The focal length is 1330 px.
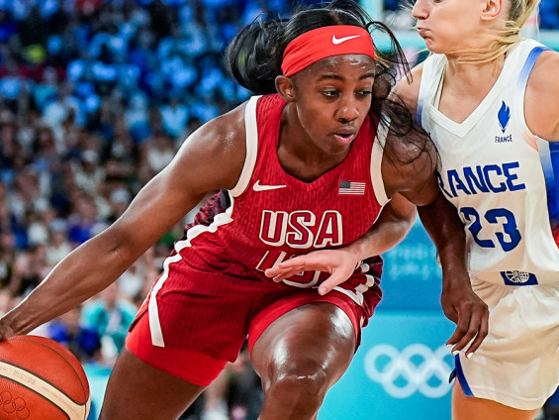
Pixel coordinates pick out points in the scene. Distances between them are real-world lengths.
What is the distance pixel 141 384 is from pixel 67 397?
28cm

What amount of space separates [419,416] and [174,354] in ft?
23.9

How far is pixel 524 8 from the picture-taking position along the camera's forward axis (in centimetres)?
405

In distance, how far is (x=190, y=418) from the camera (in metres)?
11.9

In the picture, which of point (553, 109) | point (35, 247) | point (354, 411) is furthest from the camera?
point (35, 247)

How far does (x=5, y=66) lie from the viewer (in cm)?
1594

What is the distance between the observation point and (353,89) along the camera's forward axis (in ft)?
12.1

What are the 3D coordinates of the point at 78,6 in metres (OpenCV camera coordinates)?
(-2.49, -2.52, 16.50)

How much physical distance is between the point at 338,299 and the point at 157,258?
8943 millimetres

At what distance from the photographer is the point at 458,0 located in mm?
3911

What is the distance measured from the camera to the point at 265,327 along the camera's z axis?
4.02 metres

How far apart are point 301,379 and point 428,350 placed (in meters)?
7.56

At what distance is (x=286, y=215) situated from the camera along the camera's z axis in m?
3.88

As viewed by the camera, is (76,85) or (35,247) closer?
(35,247)

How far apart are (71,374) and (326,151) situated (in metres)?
1.02

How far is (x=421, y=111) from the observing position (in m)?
4.09

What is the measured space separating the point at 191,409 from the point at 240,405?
20.1 inches

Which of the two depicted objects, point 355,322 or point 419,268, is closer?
point 355,322

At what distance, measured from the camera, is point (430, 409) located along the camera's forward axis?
11.2 meters

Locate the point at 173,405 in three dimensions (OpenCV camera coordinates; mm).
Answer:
(-329, 607, 4134)

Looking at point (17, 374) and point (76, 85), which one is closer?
point (17, 374)

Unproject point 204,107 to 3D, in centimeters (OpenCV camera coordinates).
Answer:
(-90, -122, 1587)

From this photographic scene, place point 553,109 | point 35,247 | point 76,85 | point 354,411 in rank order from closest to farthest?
point 553,109, point 354,411, point 35,247, point 76,85
